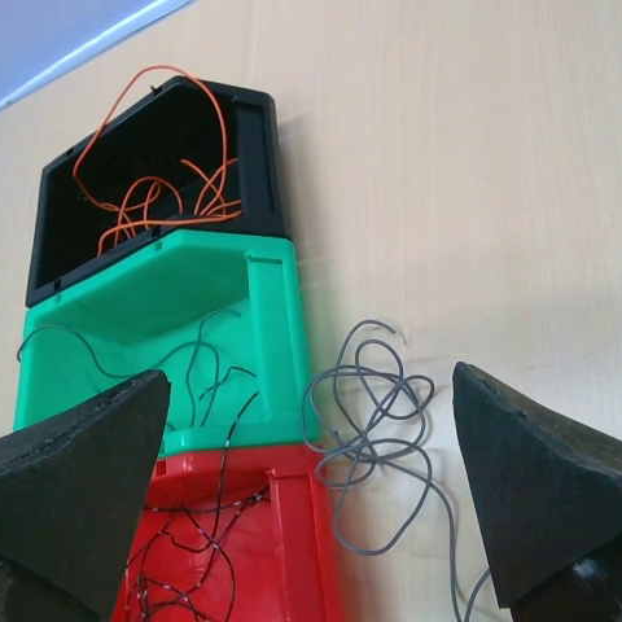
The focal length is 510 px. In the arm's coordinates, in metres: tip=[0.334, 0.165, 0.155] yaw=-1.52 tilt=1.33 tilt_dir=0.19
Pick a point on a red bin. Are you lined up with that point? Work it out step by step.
Red bin: at (298, 544)
Where the gripper would land if lowered vertically: (452, 445)
Offset right in the image ≈ -0.065 m
Offset up in the image ≈ -0.044 m
Image right, in the arm's axes = (cos(yaw), sin(yaw)) = (cos(-1.52), sin(-1.52)) = (0.051, -0.999)
Image up, in the arm's axes = (-sin(yaw), cos(yaw)) = (0.999, 0.051)
Move = offset right * image right + offset up * image up = -0.065 * (0.051, -0.999) + (-0.044) * (0.999, 0.051) = (-0.047, 0.063) m
Goal = tip + move = (0.334, 0.165) + (-0.047, 0.063) = (0.287, 0.228) m
Distance to move = sqrt((-0.047)^2 + 0.063^2) = 0.079 m
Lined up (within 0.02 m)? 0.079 >= 0.02, so no
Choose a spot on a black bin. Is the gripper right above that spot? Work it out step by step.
Black bin: at (258, 162)
Where the gripper would land if lowered vertically: (452, 445)
Offset right in the image ≈ -0.088 m
Offset up in the image ≈ 0.178 m
Image right, in the arm's axes = (cos(yaw), sin(yaw)) = (cos(-1.52), sin(-1.52)) = (0.051, -0.999)
Image up, in the arm's axes = (-sin(yaw), cos(yaw)) = (0.999, 0.051)
Move = offset right * image right + offset up * image up = -0.088 * (0.051, -0.999) + 0.178 * (0.999, 0.051) = (0.173, 0.097) m
Goal = tip + move = (0.334, 0.165) + (0.173, 0.097) = (0.507, 0.262) m
Distance to move = sqrt(0.173^2 + 0.097^2) = 0.198 m
Lined up (within 0.02 m)? 0.198 >= 0.02, so no
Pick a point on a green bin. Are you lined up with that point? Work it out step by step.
Green bin: at (226, 279)
Where the gripper would land if lowered vertically: (452, 445)
Offset right in the image ≈ -0.117 m
Offset up in the image ≈ 0.106 m
Image right, in the arm's axes = (cos(yaw), sin(yaw)) = (cos(-1.52), sin(-1.52)) = (0.051, -0.999)
Image up, in the arm's axes = (-sin(yaw), cos(yaw)) = (0.999, 0.051)
Move = offset right * image right + offset up * image up = -0.117 * (0.051, -0.999) + 0.106 * (0.999, 0.051) = (0.100, 0.122) m
Goal = tip + move = (0.334, 0.165) + (0.100, 0.122) = (0.434, 0.287) m
Distance to move = sqrt(0.100^2 + 0.122^2) = 0.158 m
Lined up (within 0.02 m)? 0.158 >= 0.02, so no
